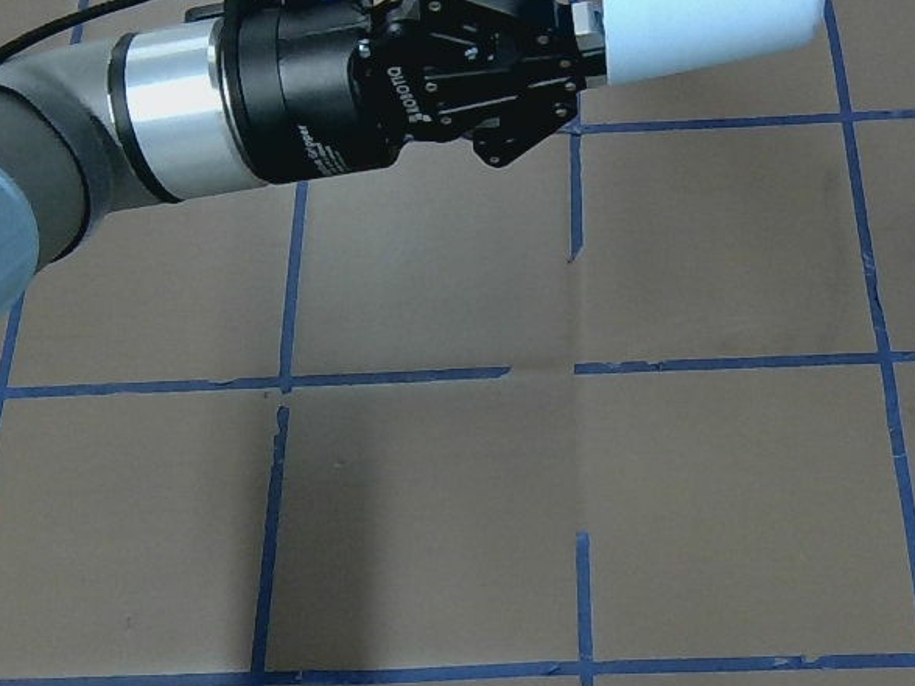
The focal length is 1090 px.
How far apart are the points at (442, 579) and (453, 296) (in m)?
0.243
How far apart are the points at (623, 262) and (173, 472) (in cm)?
40.5
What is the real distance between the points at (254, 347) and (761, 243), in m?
0.435
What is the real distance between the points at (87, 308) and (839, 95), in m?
0.691
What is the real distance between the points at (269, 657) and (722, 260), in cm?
48.0
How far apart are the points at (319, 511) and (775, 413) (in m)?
0.366
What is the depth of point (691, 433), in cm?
86.1
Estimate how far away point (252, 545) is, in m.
0.837
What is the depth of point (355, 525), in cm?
84.0
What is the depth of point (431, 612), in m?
0.806
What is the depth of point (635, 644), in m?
0.793
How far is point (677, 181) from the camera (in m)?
0.951
